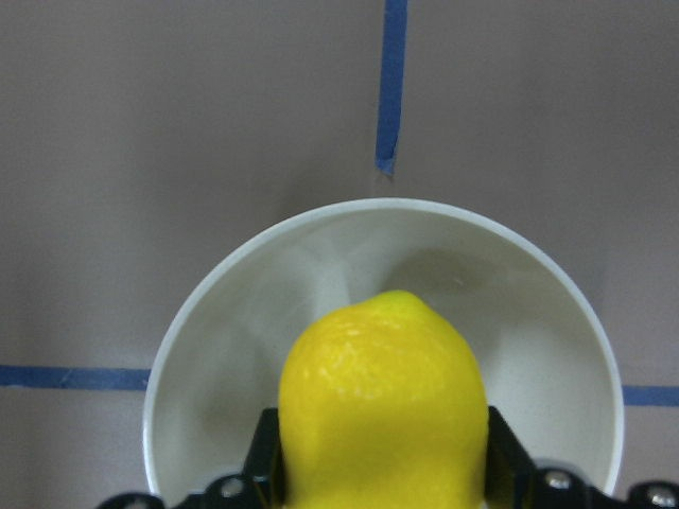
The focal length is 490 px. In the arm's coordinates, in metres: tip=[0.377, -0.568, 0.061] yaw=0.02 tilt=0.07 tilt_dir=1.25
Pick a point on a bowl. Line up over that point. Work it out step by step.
Bowl: at (534, 333)
Where the gripper would land: (379, 435)
Offset right in the picture ≈ 0.061 m
Offset up in the picture ≈ 0.028 m
Picture right, in the arm's axes = (cos(yaw), sin(yaw)) = (cos(0.02), sin(0.02)) = (1.000, 0.020)
Picture up, in the arm's axes = (-sin(yaw), cos(yaw)) = (-0.020, 1.000)
Move = offset right * picture right + offset up * picture up = 0.061 * (1.000, 0.020) + 0.028 * (-0.020, 1.000) = (0.060, 0.029) m
Target = tip + move = (0.377, -0.568) + (0.060, 0.029) = (0.437, -0.539) m
Length of the move = sqrt(0.060^2 + 0.029^2) = 0.067 m
Lined up before the move (within 0.02 m)? 0.067 >= 0.02, so no
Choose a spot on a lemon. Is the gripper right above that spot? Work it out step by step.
Lemon: at (383, 407)
Where the gripper would land: (379, 435)
Offset right in the picture ≈ -0.001 m
Offset up in the picture ≈ 0.016 m
Picture right, in the arm's axes = (cos(yaw), sin(yaw)) = (cos(0.02), sin(0.02)) = (1.000, 0.020)
Picture up, in the arm's axes = (-sin(yaw), cos(yaw)) = (-0.020, 1.000)
Move = offset right * picture right + offset up * picture up = -0.001 * (1.000, 0.020) + 0.016 * (-0.020, 1.000) = (-0.001, 0.016) m
Target = tip + move = (0.377, -0.568) + (-0.001, 0.016) = (0.376, -0.552) m
Length of the move = sqrt((-0.001)^2 + 0.016^2) = 0.016 m
Lined up (within 0.02 m)? 0.016 < 0.02, so yes
